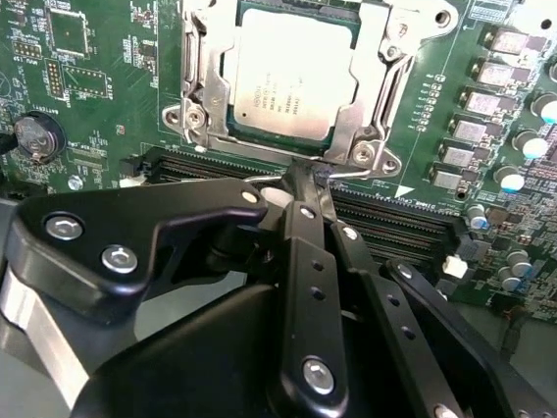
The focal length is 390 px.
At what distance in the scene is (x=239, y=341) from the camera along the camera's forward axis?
0.234 feet

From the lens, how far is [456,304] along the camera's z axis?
191 millimetres

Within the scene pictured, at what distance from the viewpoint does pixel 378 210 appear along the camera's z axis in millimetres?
170

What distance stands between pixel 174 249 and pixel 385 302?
0.052 m

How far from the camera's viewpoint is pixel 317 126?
0.149m

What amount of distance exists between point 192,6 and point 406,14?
73 millimetres

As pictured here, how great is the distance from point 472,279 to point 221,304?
0.481ft

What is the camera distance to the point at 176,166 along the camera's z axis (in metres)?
0.175

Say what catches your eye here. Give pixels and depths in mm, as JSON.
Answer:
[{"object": "cpu cover", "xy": [384, 86], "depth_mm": 139}, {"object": "coin battery", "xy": [34, 135], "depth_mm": 178}]

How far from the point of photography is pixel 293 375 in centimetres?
6.1

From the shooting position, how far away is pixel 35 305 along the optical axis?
0.068 metres

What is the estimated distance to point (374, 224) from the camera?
17.5cm

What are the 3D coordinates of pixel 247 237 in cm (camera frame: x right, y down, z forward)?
(-0.9, 0.8, 10.8)

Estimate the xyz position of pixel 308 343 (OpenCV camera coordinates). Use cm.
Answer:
(0.5, 2.4, 6.8)

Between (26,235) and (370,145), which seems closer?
(26,235)

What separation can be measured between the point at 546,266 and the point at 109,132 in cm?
20.6

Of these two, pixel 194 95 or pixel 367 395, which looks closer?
pixel 367 395
